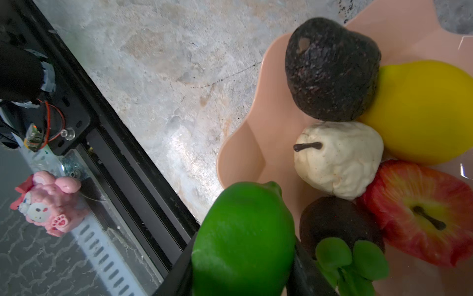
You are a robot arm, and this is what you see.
<question>In the wrist camera image, does the dark avocado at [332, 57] need to be moved right or left to be at the apple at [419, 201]?</question>
<answer>right</answer>
<question>What camera-frame translation would place the fruit bowl at [401, 23] exactly where the dark avocado at [332, 57] is (left/right, up/down, forward/back)?</question>
<answer>2.8 inches left / 1.7 inches down / 1.4 inches back</answer>
<question>Toward the apple, does the dark avocado need to move up or down in the image?</question>
<answer>down</answer>
<question>width of the dark avocado less than 1.2 inches? Reply YES or NO.</question>
<answer>NO</answer>
